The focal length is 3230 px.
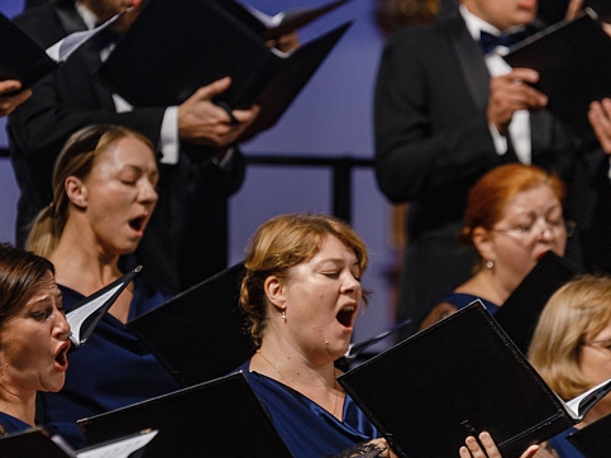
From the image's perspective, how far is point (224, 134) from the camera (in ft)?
25.2

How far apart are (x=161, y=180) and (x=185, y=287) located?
44 centimetres

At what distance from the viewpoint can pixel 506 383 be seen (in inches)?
220

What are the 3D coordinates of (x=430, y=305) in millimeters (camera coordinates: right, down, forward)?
(325, 198, 8376)

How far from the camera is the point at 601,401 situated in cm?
702

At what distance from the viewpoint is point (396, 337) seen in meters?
8.38

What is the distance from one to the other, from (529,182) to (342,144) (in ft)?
23.6

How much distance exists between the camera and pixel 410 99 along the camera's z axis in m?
8.78

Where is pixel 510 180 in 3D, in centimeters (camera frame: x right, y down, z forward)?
(51, -12, 804)

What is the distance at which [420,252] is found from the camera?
8494mm

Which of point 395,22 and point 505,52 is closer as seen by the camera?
point 505,52

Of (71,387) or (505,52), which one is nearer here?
(71,387)

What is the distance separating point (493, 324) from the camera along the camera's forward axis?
18.4ft

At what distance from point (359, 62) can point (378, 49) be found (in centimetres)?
28

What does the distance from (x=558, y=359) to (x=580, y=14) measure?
1104mm

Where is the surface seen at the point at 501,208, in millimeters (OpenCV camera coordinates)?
(484, -51, 7983)

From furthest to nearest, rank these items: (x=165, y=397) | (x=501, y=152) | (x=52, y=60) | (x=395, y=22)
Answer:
(x=395, y=22), (x=501, y=152), (x=52, y=60), (x=165, y=397)

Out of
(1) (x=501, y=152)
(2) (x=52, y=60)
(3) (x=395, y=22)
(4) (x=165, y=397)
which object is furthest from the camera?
(3) (x=395, y=22)

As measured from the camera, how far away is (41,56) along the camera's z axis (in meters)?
6.76

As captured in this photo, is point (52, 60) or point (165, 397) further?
point (52, 60)

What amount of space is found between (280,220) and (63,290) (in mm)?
788

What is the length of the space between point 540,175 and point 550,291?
0.87m

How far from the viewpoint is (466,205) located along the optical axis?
8.48m
